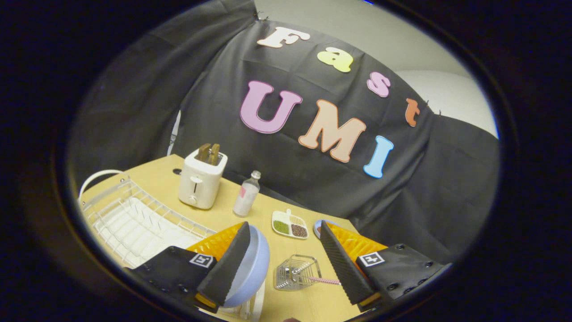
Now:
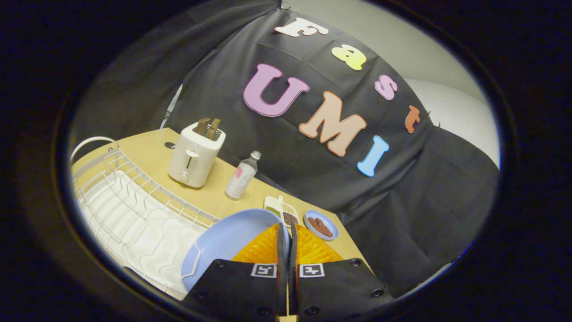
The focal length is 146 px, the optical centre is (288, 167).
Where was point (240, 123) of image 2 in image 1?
[242, 142]
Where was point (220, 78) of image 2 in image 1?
[214, 101]
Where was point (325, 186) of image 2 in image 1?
[335, 194]
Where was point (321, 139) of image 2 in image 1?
[323, 149]
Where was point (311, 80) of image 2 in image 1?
[303, 91]
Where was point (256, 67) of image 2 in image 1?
[247, 85]
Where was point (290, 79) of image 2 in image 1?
[282, 93]
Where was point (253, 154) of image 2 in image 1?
[253, 175]
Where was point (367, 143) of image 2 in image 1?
[370, 145]
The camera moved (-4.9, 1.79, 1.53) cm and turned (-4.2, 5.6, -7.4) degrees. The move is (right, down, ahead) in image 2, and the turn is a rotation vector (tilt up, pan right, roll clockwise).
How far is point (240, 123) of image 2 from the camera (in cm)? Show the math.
In image 1: (242, 142)
Lens distortion: too large to triangulate
Depth by eye: about 68.1 cm
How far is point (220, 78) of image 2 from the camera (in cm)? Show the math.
In image 1: (214, 101)
Lens distortion: too large to triangulate
Depth by eye: about 56.5 cm
